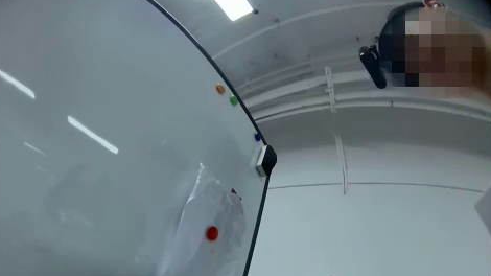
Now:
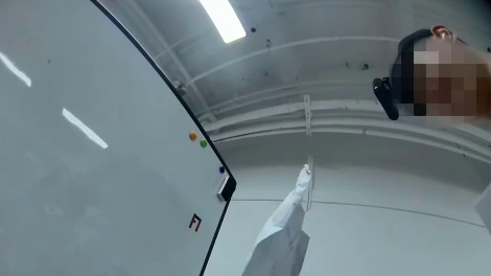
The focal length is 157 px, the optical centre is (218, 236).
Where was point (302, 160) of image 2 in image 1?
[330, 140]
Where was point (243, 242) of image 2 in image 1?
[276, 234]
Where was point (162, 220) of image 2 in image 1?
[189, 193]
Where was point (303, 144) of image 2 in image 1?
[327, 124]
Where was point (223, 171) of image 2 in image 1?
[258, 140]
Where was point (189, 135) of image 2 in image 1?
[216, 87]
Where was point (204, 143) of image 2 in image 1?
[234, 101]
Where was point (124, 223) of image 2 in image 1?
[127, 194]
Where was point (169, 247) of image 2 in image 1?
[202, 236]
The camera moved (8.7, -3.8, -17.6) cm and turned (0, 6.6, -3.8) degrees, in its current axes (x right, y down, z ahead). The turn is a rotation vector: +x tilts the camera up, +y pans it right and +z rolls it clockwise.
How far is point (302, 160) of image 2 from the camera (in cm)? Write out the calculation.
In image 1: (330, 140)
Lens distortion: too large to triangulate
Estimated depth ≈ 153.1 cm
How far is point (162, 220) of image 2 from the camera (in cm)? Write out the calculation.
In image 1: (189, 193)
Lens distortion: small
Corrected for the turn = (189, 193) rotated by (0, -6.6, 3.8) degrees = (173, 189)
Disparity in y = 189 - 220 = -31 px
Pixels from centre = 189 - 236 = -47 px
Depth = (focal length × move down - pixels from centre × move ahead) / disparity = (157 × (-3.8) - (-47) × (-17.6)) / (-31) = (-596.6 - 827.2) / (-31) = -1423.8 / (-31) = 45.9 cm
